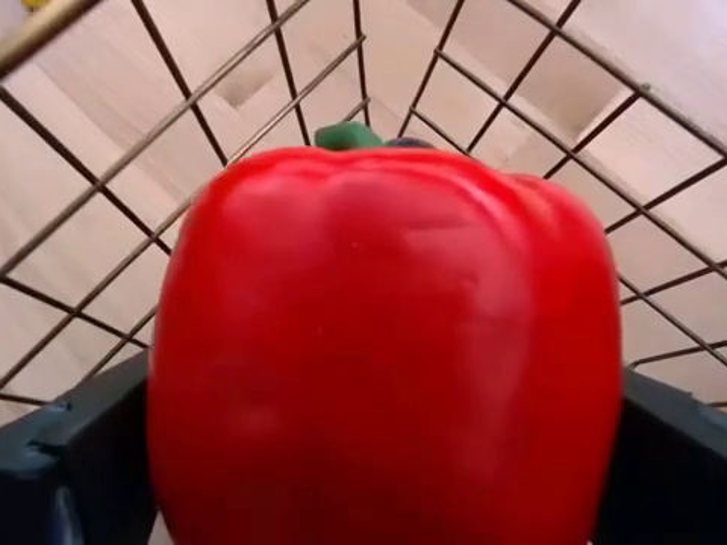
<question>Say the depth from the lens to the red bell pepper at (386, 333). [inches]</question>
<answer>2.5 in</answer>
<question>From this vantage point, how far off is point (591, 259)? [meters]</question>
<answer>0.071 m</answer>
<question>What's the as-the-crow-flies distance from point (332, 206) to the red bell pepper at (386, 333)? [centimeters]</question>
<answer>1.8 cm</answer>
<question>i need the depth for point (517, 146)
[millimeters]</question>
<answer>223 mm</answer>
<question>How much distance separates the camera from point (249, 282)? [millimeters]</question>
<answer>64 mm</answer>
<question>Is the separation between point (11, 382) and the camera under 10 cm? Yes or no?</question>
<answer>no</answer>
